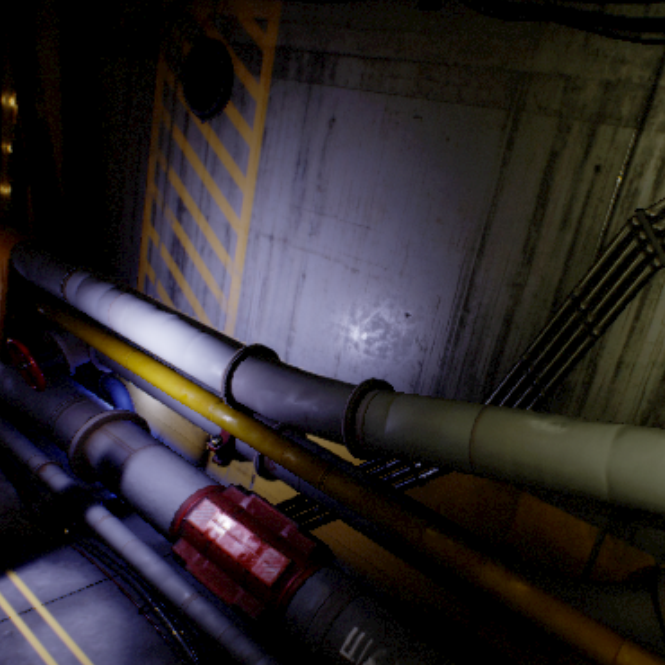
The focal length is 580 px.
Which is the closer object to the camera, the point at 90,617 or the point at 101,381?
the point at 90,617

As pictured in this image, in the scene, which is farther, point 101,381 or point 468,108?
point 101,381

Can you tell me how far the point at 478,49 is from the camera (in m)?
4.78

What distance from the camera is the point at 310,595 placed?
4829 millimetres

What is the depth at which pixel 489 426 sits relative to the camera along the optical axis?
357cm

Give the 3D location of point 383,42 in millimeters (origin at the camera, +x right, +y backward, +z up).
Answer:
(508, -5427, 2605)

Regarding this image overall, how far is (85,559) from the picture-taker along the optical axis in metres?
5.94

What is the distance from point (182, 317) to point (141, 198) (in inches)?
114

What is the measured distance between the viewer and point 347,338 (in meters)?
5.91

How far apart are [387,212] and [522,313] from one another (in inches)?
65.5

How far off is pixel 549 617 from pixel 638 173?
10.3ft

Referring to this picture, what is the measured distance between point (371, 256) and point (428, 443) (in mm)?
2360

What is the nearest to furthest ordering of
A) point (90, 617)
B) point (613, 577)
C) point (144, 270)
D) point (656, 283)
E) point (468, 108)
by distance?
point (656, 283) < point (613, 577) < point (468, 108) < point (90, 617) < point (144, 270)

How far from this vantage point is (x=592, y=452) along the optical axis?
122 inches

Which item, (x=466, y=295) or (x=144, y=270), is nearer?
(x=466, y=295)

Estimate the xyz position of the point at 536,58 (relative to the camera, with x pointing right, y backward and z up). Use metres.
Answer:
(1.60, -4.45, 2.11)

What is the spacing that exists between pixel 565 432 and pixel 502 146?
253 cm

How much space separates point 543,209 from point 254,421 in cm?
314

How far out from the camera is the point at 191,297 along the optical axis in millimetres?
7639

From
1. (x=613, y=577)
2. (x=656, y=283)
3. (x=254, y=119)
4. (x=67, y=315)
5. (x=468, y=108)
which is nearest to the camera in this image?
(x=656, y=283)

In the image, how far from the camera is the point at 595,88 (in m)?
4.15

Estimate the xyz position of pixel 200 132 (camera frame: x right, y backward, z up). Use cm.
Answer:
(-148, -729, 232)

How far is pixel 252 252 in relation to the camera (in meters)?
6.80
